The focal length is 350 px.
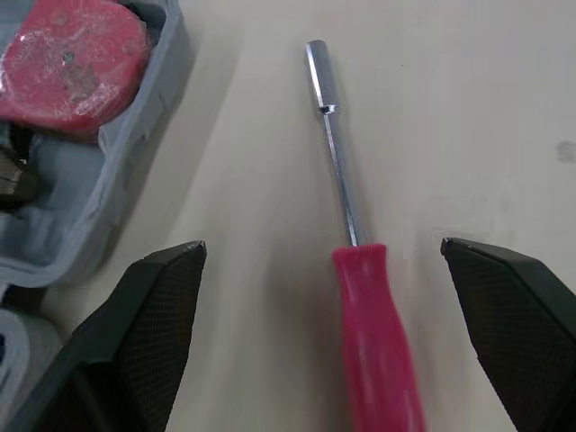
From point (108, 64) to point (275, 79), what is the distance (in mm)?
68

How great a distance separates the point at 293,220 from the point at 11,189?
0.101m

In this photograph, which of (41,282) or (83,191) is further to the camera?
(83,191)

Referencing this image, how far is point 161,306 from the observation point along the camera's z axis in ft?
0.226

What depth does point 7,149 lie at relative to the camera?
0.131 metres

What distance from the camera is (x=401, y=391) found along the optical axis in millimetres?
101

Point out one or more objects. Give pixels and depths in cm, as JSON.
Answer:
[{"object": "pink-handled screwdriver", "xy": [365, 307], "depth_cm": 10.9}]

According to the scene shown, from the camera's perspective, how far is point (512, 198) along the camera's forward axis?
13.2 centimetres

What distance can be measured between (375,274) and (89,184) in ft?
0.377

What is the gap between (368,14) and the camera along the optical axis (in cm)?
16.2

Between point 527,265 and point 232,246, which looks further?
point 232,246

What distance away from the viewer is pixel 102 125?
129mm

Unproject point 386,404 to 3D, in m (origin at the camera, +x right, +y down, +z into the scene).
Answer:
(0.028, 0.053, 0.099)

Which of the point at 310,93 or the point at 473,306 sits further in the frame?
the point at 310,93

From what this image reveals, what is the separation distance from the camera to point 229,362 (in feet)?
0.398

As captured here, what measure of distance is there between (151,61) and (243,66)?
0.042 m

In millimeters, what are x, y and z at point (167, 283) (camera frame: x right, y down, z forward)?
(-25, 14, 73)

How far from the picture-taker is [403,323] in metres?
0.120
